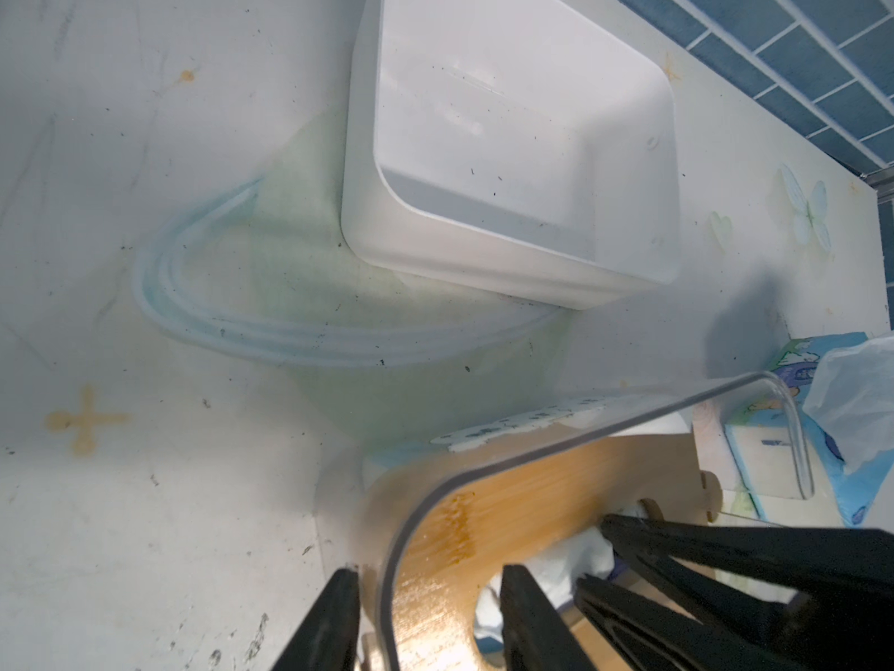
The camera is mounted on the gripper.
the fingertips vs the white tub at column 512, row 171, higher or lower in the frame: lower
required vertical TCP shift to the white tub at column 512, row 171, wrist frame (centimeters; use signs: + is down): -8.0
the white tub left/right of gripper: right
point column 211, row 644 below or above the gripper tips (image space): below
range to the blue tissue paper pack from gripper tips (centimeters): 32.7
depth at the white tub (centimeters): 24.2
